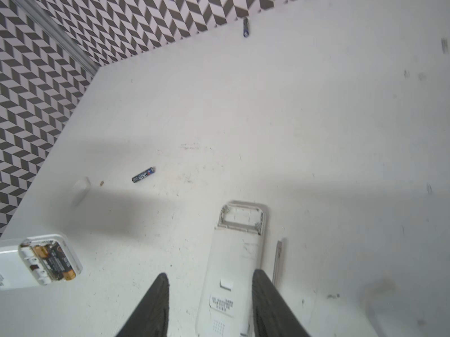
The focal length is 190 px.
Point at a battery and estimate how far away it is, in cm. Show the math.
Location: (150, 171)
Endpoints: (132, 181), (154, 168)
Apparent size = sqrt((154 - 132)^2 + (181 - 168)^2) = 26 px
Real size ≈ 4.6 cm
Depth = focal length * real size / apparent size = 190 * 4.6 / 26 = 33.6 cm
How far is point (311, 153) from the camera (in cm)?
21.2
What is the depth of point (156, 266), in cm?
24.4
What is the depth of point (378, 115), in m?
0.196
